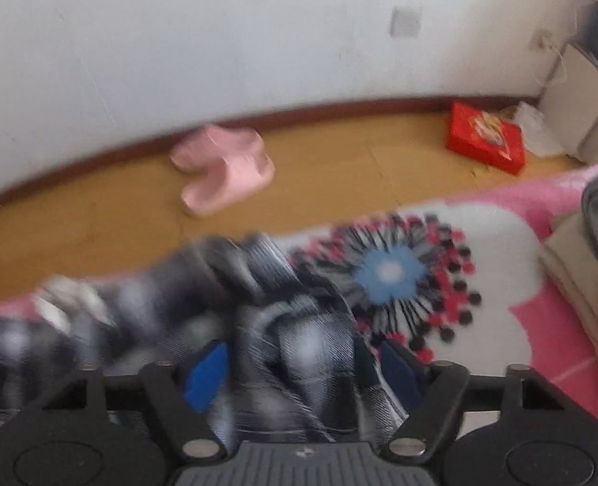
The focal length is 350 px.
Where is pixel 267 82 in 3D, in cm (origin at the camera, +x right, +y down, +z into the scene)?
(-8.4, -42.2, 85.1)

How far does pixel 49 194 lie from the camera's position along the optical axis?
928mm

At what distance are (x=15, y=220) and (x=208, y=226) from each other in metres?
0.73

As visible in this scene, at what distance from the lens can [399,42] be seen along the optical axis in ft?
2.61

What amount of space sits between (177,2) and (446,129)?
2.731 feet

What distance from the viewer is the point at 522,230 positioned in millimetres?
253

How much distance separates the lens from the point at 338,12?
699 millimetres

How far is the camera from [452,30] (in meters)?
0.77

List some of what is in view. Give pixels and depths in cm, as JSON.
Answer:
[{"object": "pink flowered blanket", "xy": [497, 239], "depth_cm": 24.8}]

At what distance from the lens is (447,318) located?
0.22 meters

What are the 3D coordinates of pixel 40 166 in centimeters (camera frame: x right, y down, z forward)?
(-80.7, -24.9, 86.1)

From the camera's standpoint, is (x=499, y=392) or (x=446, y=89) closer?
(x=499, y=392)

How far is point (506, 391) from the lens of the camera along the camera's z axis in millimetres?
68

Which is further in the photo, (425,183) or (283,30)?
(425,183)

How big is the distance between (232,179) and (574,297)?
2.475 feet

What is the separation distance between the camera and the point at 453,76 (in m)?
0.92

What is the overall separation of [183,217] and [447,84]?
869 mm
